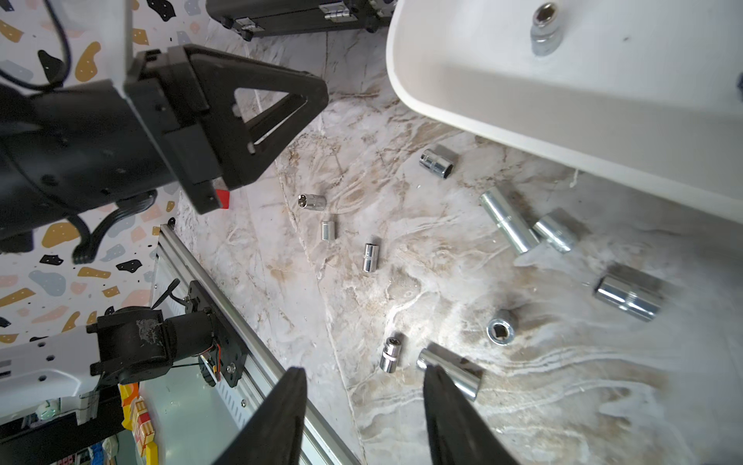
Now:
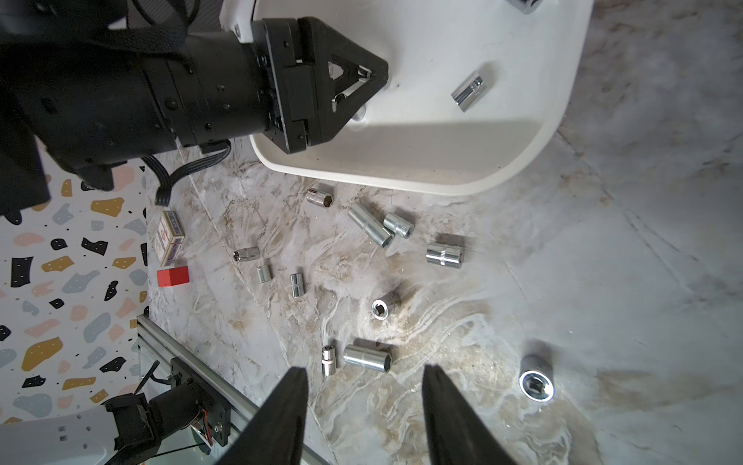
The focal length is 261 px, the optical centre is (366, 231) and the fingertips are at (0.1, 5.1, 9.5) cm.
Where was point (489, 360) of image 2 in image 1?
[639, 445]
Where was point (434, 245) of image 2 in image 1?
[616, 279]
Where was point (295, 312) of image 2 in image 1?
[356, 285]
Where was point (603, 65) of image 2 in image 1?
out of view
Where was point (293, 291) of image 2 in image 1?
[364, 263]
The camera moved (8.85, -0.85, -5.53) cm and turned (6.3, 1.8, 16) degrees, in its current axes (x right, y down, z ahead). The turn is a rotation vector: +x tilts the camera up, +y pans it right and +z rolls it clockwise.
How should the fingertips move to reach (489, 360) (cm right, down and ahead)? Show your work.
Match in image 1: (639, 445)
Lens distortion: small
Corrected for the turn = (639, 445) rotated by (-6.3, -1.8, -16) degrees = (698, 397)
Shift in x = 698 - 489 = 209 px
Pixels from centre = 698 - 366 = 332 px
Depth = (focal length * move right - pixels from centre * move ahead) / shift = (261 * 8.85 - 332 * (-5.53)) / 209 = (2309.85 - (-1835.96)) / 209 = 4145.81 / 209 = 19.8 cm
Right of the camera ~ 9.4 cm
Down from the camera ~ 9.3 cm
Offset = (right, down, depth) - fingertips = (9.4, 9.3, 19.8) - (0.1, 5.1, 9.5) = (9.3, 4.2, 10.3) cm
Between the fingers? no
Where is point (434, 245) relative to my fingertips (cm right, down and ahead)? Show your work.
Match in image 1: (616, 279)
Lens distortion: small
Corrected for the turn = (616, 279) rotated by (-6.3, -1.8, -16) degrees = (611, 238)
Shift in x = 611 - 434 = 177 px
Pixels from centre = 611 - 366 = 245 px
Depth = (focal length * move right - pixels from centre * move ahead) / shift = (261 * 8.85 - 245 * (-5.53)) / 177 = (2309.85 - (-1354.85)) / 177 = 3664.7 / 177 = 20.7 cm
Right of the camera = (x - centre x) * depth / focal length = (434 - 366) * 20.7 / 261 = 5.4 cm
Down from the camera = (y - centre y) * depth / focal length = (245 - 231) * 20.7 / 261 = 1.1 cm
Offset = (right, down, depth) - fingertips = (5.4, 1.1, 20.7) - (0.1, 5.1, 9.5) = (5.3, -4.0, 11.2) cm
Between the fingers? no
